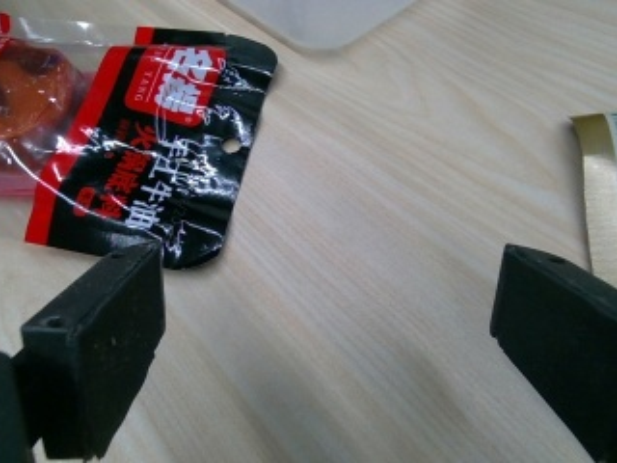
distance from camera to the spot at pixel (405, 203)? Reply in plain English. Along the camera's viewing axis, the spot at pixel (405, 203) is 15.6 cm out.
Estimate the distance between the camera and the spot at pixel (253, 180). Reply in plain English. Relative to the camera, the spot at pixel (253, 180) sits at a depth of 16.3 cm.
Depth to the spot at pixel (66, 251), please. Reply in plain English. The spot at pixel (66, 251) sits 14.8 cm from the camera.
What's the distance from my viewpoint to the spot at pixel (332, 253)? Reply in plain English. Seen from the camera, the spot at pixel (332, 253) lies at a depth of 14.6 cm.
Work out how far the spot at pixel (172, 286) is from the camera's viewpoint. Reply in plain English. From where the picture was taken, the spot at pixel (172, 286) is about 14.0 cm away.
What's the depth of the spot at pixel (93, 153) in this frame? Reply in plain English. Measured from the camera, the spot at pixel (93, 153) is 15.4 cm away.
